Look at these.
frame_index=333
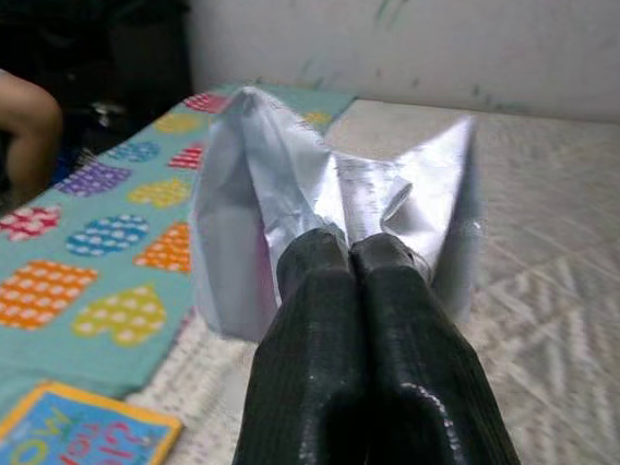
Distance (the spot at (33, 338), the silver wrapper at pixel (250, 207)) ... 59.7 cm
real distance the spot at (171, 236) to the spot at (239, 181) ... 70.1 cm
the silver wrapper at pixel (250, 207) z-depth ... 13.1 cm
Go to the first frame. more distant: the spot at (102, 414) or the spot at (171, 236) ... the spot at (171, 236)
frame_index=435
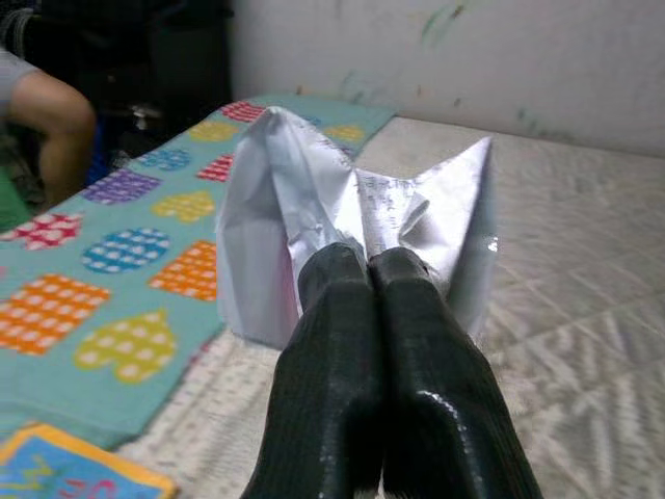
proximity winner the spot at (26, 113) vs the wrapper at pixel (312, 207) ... the wrapper at pixel (312, 207)
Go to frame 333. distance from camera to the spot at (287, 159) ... 12.6 cm
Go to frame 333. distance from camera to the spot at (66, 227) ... 81.5 cm
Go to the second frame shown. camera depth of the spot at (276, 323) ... 13.1 cm
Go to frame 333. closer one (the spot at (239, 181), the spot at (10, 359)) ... the spot at (239, 181)
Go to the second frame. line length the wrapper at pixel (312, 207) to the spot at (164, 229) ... 72.2 cm
